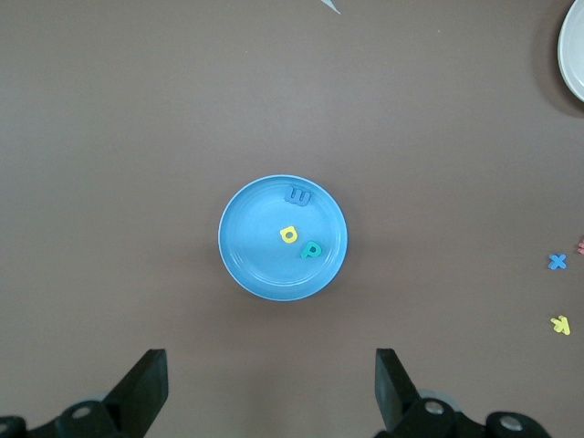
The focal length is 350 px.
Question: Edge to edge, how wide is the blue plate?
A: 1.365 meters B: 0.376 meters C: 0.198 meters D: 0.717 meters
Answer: C

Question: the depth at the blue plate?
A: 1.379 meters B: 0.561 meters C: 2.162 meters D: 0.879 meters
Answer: B

